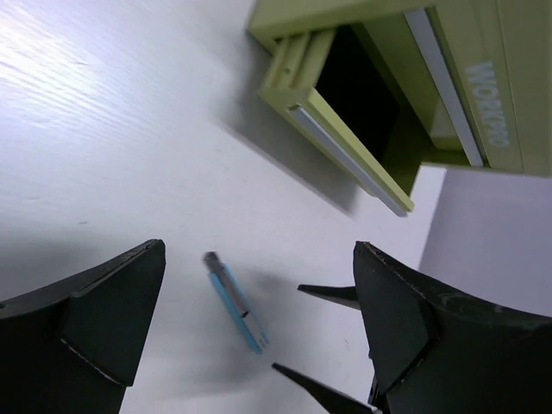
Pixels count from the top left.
1. What's the depth of pixel <128, 333> in this frame?
(A) 33mm
(B) 113mm
(C) 61mm
(B) 113mm
2. How far into the scene is pixel <371, 264>, counting from the camera?
(A) 122mm
(B) 250mm
(A) 122mm
3. Tell me the distance from the viewpoint to pixel <265, 291>.
(A) 701mm
(B) 357mm
(B) 357mm
4. Now find how far pixel <426, 308> is from pixel <269, 124>.
(A) 136mm
(B) 36mm
(C) 263mm
(D) 70mm
(C) 263mm
5. Distance between pixel <265, 291> and pixel <268, 354> please
(A) 173mm
(B) 81mm
(C) 368mm
(D) 38mm
(B) 81mm
